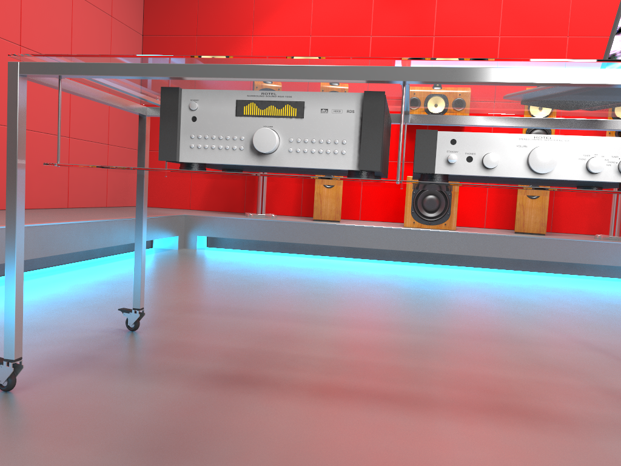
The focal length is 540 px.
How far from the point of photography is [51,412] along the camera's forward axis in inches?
40.8

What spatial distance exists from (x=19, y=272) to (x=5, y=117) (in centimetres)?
255

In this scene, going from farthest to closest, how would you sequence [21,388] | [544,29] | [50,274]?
[544,29]
[50,274]
[21,388]

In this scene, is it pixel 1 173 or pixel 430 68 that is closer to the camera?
pixel 430 68

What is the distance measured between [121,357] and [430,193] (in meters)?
2.79

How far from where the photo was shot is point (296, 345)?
1587 millimetres

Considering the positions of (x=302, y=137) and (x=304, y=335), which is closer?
(x=302, y=137)

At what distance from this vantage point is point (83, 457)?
34.5 inches

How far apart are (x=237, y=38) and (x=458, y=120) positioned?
11.7 feet

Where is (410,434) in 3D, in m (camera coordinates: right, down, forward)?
(0.19, 0.38, 1.03)

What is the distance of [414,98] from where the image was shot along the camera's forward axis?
127cm

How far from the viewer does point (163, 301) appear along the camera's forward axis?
2096mm

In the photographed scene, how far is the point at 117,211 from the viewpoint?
381cm

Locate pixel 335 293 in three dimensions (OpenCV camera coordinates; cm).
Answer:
(11, 28, 247)

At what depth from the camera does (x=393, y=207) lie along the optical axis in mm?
4416

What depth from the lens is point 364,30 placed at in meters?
4.37

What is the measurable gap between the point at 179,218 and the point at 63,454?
3.01 m

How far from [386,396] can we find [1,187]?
2.90 m

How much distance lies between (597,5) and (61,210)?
415 centimetres

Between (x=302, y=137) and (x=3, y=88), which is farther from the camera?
(x=3, y=88)

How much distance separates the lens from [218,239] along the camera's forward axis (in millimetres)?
4086

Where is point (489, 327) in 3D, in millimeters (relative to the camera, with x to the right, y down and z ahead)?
(652, 343, 1958)

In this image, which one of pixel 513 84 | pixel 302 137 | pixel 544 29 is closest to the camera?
pixel 513 84
